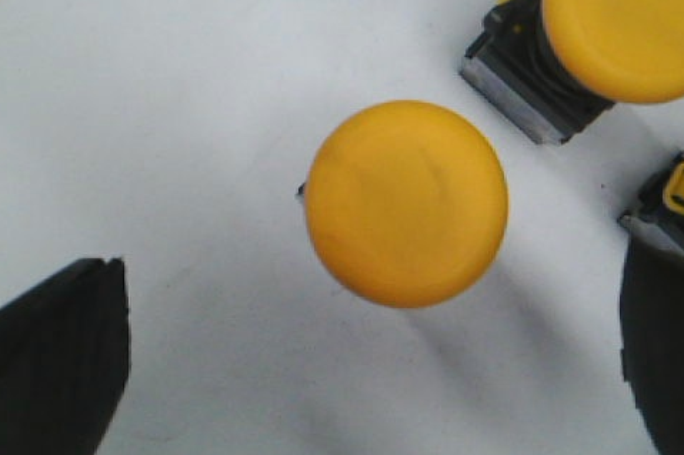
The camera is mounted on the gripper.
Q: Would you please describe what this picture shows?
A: A close-up view from a gripper shows a round, smooth yellow-orange object on a pale surface between two dark gripper fingers, with another similar round top on a black base at the upper right and part of a black and yellow object at the right edge.
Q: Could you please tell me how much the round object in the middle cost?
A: I'm sorry, but the photo doesn't show what it cost.
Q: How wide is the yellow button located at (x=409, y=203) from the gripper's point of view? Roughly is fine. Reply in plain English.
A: It measures about 38mm.
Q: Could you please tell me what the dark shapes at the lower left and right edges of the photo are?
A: They appear to be the fingers of the gripper that the camera is mounted on.
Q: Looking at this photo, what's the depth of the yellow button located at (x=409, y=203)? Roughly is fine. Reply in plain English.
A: The depth is 128mm.
